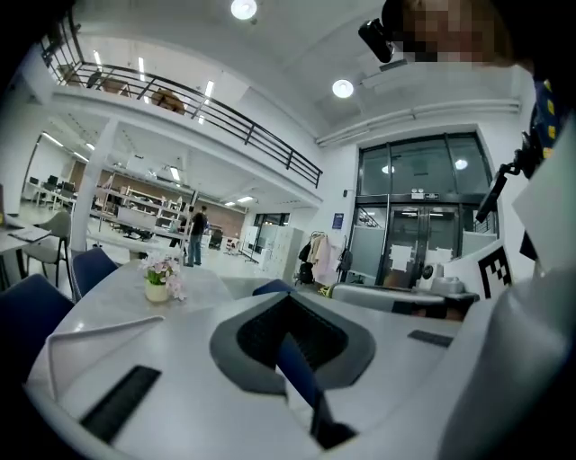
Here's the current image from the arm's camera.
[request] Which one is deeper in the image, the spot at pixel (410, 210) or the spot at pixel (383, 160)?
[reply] Out of the spot at pixel (383, 160) and the spot at pixel (410, 210), the one further from the camera is the spot at pixel (383, 160).
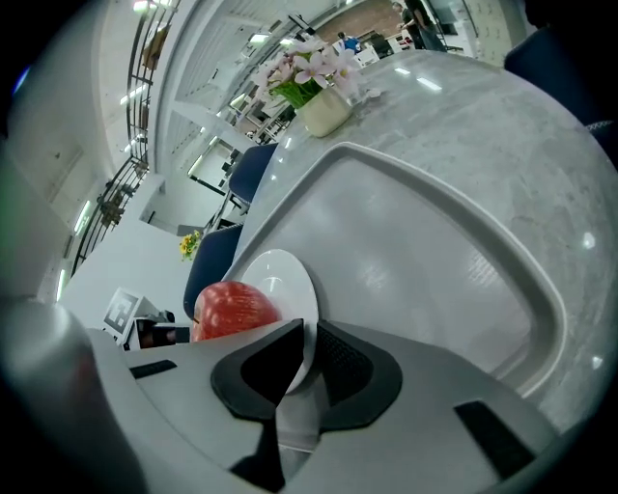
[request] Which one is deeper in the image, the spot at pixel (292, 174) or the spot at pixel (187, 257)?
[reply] Out of the spot at pixel (187, 257) and the spot at pixel (292, 174), the one further from the camera is the spot at pixel (187, 257).
